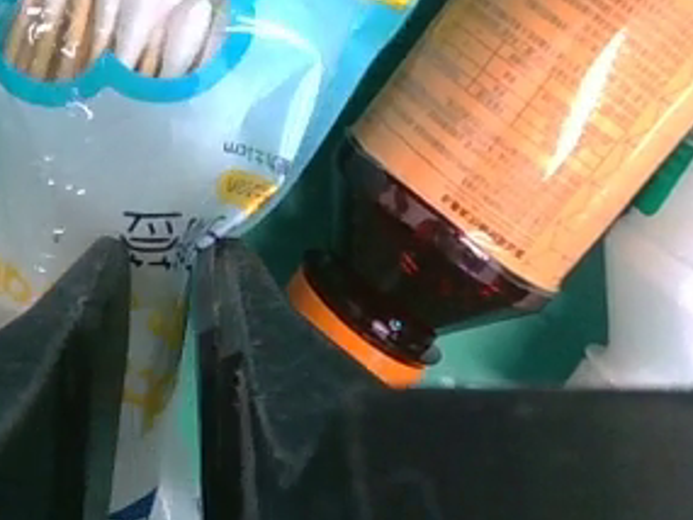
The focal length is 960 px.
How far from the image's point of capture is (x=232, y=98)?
0.469 feet

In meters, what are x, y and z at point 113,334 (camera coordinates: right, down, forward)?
(-0.030, 0.009, 0.122)

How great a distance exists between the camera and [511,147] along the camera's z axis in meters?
0.147

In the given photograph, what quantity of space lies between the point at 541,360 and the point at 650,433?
0.171 meters

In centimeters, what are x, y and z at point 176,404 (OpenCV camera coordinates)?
(-2.8, 2.3, 15.6)

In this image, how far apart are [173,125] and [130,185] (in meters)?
0.012

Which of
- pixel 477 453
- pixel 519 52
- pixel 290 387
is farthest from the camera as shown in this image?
pixel 519 52

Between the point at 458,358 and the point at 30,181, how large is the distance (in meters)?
0.098

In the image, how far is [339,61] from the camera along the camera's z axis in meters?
0.151

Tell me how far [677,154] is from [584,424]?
13.9 centimetres

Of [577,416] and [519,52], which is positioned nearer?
[577,416]

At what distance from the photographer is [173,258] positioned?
0.147 meters

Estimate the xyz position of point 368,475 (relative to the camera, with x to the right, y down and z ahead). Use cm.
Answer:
(0.1, 0.8, 3.5)

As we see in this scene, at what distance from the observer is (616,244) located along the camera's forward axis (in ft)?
0.561

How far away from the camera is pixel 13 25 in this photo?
138 millimetres

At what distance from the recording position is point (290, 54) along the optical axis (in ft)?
0.479

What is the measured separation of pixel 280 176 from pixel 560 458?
11.8 cm

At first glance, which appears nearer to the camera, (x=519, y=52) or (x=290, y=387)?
(x=290, y=387)

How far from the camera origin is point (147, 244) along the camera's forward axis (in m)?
0.145

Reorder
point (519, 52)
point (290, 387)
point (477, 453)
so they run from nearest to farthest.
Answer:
point (477, 453) < point (290, 387) < point (519, 52)

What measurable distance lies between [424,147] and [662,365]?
0.055 m

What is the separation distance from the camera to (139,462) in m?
0.153
